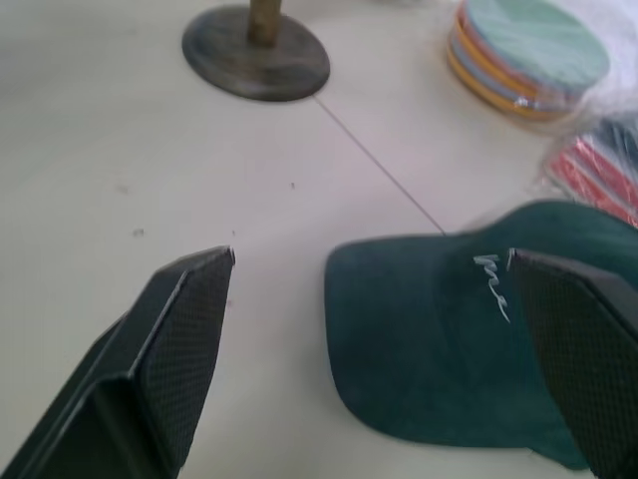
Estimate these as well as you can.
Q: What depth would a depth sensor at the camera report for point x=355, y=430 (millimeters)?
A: 244 mm.
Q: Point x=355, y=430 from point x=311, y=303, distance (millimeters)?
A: 91 mm.
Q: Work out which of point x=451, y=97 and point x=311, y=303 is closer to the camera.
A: Point x=311, y=303.
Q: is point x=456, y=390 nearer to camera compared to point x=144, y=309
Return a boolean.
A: False
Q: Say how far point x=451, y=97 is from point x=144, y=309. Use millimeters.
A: 513 mm.
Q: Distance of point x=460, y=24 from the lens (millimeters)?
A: 493 mm.
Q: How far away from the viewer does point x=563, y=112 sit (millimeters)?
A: 479 mm.
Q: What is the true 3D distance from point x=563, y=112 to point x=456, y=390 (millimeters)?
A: 404 mm.
